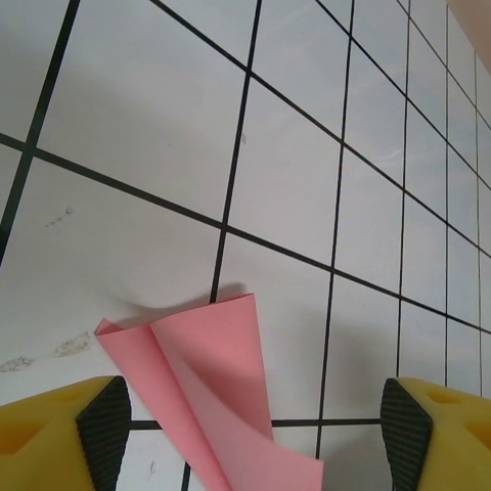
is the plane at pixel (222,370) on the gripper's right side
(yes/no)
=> no
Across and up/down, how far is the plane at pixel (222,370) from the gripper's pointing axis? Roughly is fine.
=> It's 2 cm left and 8 cm down in the gripper's frame.
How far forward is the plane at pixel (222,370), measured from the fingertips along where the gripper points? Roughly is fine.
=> 9 cm in the pointing direction.
